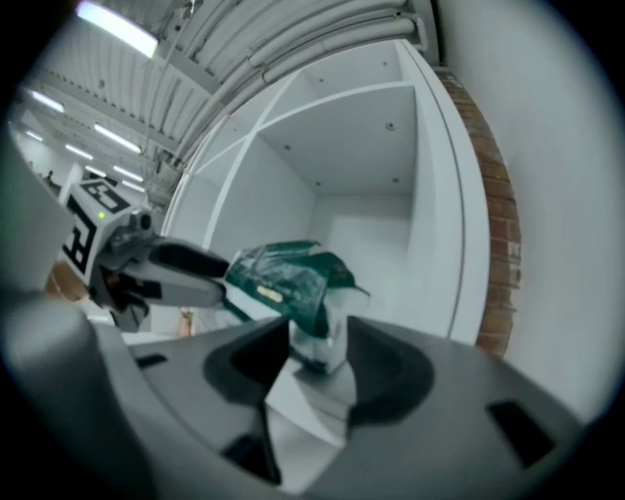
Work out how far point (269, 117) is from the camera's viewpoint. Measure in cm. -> 23.2 cm.
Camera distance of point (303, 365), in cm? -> 10.9 cm from the camera.
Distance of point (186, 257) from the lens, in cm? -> That's 14.8 cm.
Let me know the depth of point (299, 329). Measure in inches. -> Maybe 4.2 in.
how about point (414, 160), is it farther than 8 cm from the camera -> yes
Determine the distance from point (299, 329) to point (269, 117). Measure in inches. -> 14.0 in or so.
